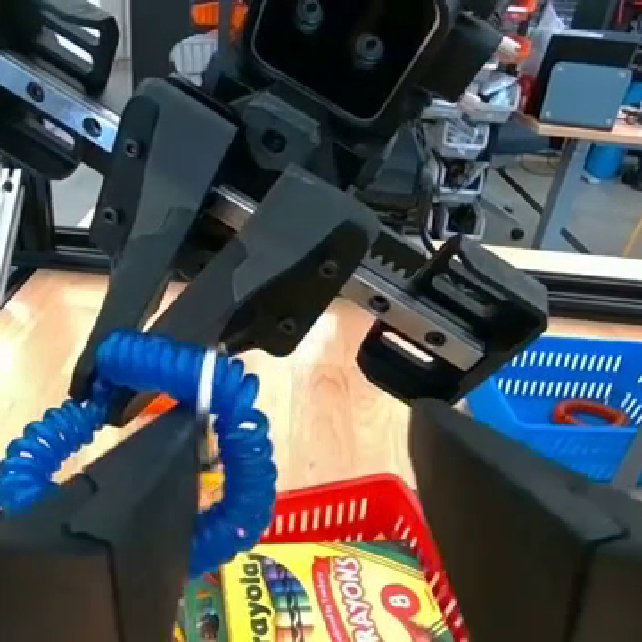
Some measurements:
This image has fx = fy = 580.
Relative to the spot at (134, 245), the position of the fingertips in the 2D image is lower.
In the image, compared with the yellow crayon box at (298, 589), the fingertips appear higher.
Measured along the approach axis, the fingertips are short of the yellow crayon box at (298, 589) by 105 mm.
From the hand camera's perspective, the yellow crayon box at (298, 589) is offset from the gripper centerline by 147 mm down.
